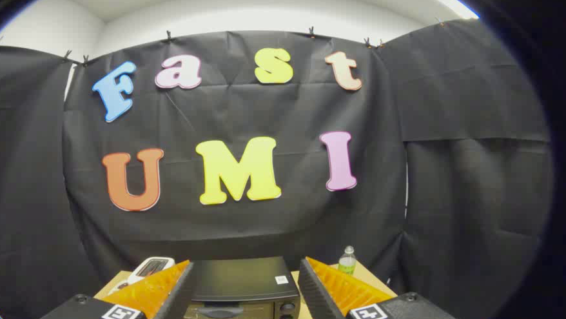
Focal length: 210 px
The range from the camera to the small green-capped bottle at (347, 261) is 581 millimeters.
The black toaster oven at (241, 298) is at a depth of 367 millimeters.
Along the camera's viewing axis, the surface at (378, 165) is 1035 millimeters out.
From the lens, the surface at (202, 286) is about 400 millimeters away.
